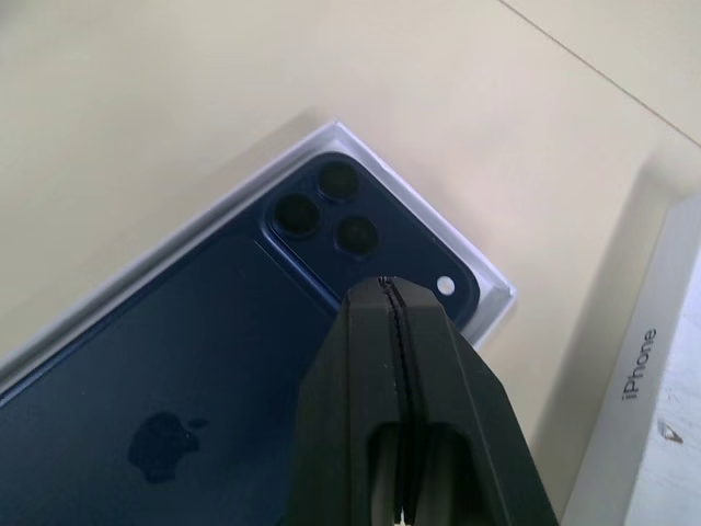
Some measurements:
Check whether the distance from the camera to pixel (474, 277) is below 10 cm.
No
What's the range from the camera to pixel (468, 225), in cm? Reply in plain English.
Its depth is about 17.2 cm.
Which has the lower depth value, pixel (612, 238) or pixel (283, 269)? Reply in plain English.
Pixel (283, 269) is closer.
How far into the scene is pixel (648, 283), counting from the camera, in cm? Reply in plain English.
The depth is 17.6 cm.
